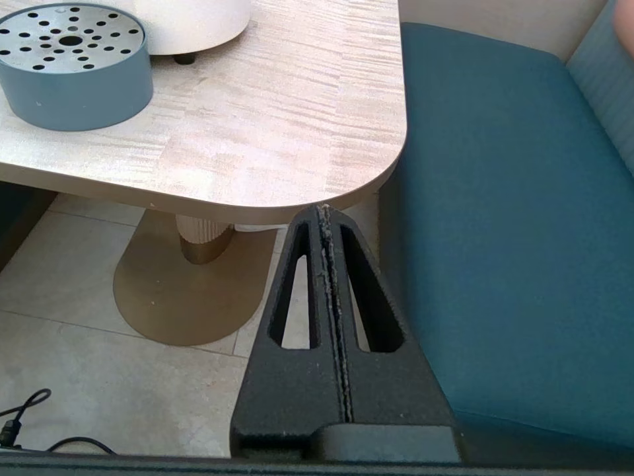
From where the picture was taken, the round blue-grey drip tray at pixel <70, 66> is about 12 inches away.
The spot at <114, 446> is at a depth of 32 inches.
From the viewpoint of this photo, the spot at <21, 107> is 12 inches away.
